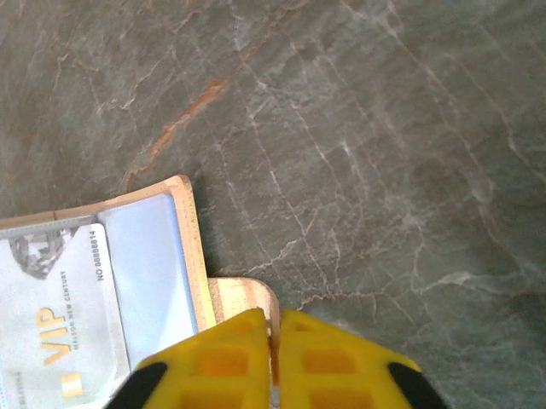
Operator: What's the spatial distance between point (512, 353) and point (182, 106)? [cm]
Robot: 13.1
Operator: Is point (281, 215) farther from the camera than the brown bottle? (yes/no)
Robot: not in frame
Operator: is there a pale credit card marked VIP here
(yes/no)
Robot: yes
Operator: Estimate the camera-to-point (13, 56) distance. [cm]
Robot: 23.2
